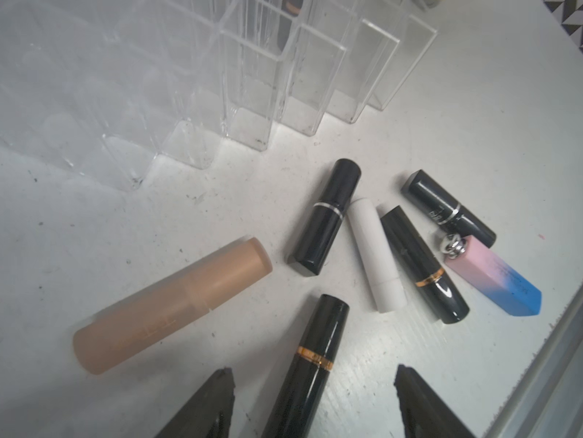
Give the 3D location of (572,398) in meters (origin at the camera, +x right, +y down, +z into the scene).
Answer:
(0.217, 0.129, 0.166)

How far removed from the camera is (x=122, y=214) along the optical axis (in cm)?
14.0

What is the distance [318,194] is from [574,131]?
0.381 metres

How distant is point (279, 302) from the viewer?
142 mm

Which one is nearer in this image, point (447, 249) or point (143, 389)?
point (143, 389)

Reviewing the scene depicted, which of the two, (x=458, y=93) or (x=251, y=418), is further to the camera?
(x=458, y=93)

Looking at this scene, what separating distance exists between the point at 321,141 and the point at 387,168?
0.059 metres

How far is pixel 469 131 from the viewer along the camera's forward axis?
0.245m

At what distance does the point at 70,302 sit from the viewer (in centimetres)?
12.1

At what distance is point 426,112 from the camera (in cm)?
23.8

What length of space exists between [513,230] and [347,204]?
0.577 ft

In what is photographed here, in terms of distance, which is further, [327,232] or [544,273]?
[544,273]

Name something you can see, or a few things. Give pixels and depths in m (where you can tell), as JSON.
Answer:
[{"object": "tan lipstick", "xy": [172, 307], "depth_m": 0.117}, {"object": "silver band", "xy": [329, 210]}, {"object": "gold band", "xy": [312, 355]}]

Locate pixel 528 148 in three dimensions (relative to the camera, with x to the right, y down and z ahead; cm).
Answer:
(26.5, -7.4, 26.4)

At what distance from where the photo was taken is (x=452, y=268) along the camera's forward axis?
0.579 feet

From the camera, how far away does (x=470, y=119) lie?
9.96 inches

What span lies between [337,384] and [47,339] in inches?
5.61

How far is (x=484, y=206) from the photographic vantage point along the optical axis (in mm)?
213
